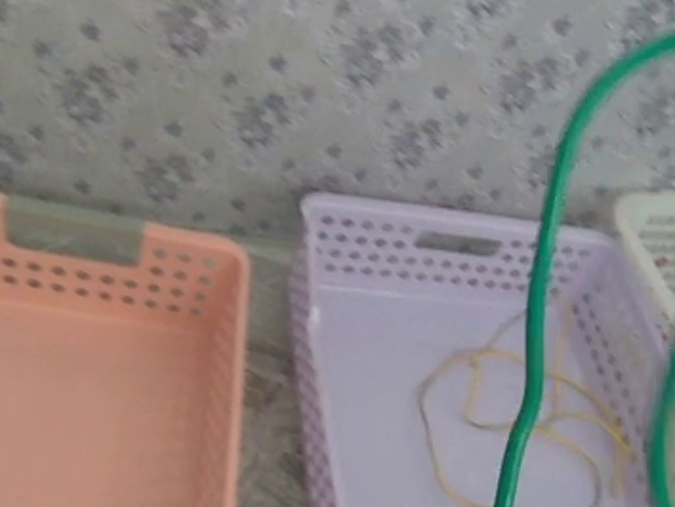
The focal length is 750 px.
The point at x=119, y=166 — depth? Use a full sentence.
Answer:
The z-distance from the camera to the point at x=119, y=166 is 538 mm.
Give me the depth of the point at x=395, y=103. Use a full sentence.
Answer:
The distance from the camera to the point at x=395, y=103 is 532 mm.
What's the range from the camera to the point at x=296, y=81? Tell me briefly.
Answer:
The camera depth at the point at x=296, y=81 is 506 mm.
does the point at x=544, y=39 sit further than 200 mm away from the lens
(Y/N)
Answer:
Y
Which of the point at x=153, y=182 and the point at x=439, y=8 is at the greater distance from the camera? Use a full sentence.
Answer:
In this photo, of the point at x=153, y=182 and the point at x=439, y=8, the more distant one is the point at x=153, y=182.
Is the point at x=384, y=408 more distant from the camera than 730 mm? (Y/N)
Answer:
N
